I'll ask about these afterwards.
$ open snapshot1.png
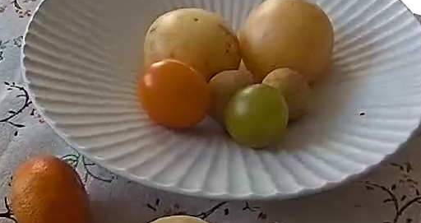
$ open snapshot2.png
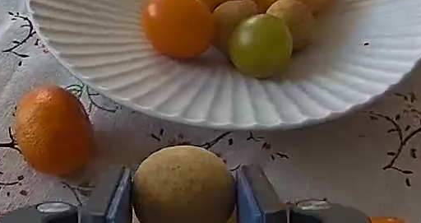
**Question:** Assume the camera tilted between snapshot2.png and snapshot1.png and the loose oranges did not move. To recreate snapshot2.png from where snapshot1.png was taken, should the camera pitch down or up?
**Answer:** Down

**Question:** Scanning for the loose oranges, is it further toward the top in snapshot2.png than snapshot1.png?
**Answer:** Yes

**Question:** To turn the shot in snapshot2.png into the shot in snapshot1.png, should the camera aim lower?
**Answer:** No

